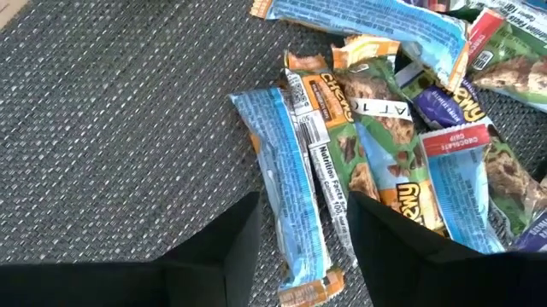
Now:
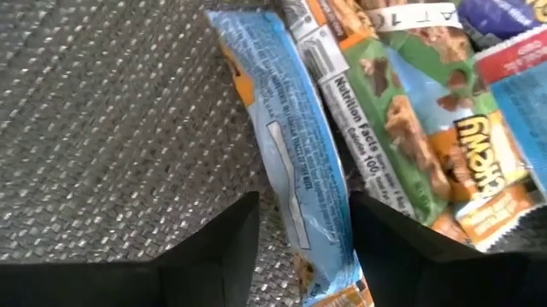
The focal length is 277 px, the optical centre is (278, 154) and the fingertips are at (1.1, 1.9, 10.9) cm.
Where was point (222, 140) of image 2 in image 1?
[234, 175]
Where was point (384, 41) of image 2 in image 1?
[357, 119]
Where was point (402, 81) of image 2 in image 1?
[366, 150]
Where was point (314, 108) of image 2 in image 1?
[297, 165]
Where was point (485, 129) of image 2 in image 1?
[415, 192]
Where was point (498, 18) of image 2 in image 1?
[440, 112]
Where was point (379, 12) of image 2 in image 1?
[355, 100]
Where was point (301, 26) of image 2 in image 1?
[301, 107]
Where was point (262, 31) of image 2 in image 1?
[265, 108]
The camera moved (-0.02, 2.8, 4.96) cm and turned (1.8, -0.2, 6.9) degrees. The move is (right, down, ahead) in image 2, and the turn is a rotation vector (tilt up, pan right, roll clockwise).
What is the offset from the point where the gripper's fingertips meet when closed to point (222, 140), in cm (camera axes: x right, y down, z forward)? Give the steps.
In image 1: (234, 175)
Lens distortion: small
With the camera's turn undone = (234, 175) rotated by (-1.8, 0.2, -6.9) degrees = (238, 189)
Shift in y = 189 - 140 = 49 px
Pixels from centre = 189 - 154 = 35 px
Depth = (focal length · move down - pixels from centre · move ahead) / shift = (277 · 2.8 - 35 · 4.96) / 49 = (775.6 - 173.6) / 49 = 602 / 49 = 12.3 cm
Right of the camera = (x - centre x) · depth / focal length = (222 - 278) · 12.3 / 277 = -2.5 cm
Down from the camera = (y - centre y) · depth / focal length = (140 - 154) · 12.3 / 277 = -0.6 cm
From the fingertips = (right, down, depth) - fingertips = (-2.5, -0.6, 12.3) - (1.1, 1.9, 10.9) = (-3.6, -2.5, 1.4) cm
If I closed now, would that point be between the fingertips? no
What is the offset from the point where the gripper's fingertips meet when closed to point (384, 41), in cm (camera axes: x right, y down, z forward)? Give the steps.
In image 1: (357, 119)
Lens distortion: small
With the camera's turn undone = (357, 119) rotated by (-1.8, 0.2, -6.9) degrees = (353, 119)
Shift in y = 119 - 41 = 78 px
Pixels from centre = 119 - 154 = -35 px
Depth = (focal length · move down - pixels from centre · move ahead) / shift = (277 · 2.8 - (-35) · 4.96) / 78 = (775.6 - (-173.6)) / 78 = 949.2 / 78 = 12.2 cm
Right of the camera = (x - centre x) · depth / focal length = (384 - 278) · 12.2 / 277 = 4.7 cm
Down from the camera = (y - centre y) · depth / focal length = (41 - 154) · 12.2 / 277 = -5.0 cm
From the fingertips = (right, down, depth) - fingertips = (4.7, -5.0, 12.2) - (1.1, 1.9, 10.9) = (3.6, -6.9, 1.3) cm
If I closed now, would that point be between the fingertips? no
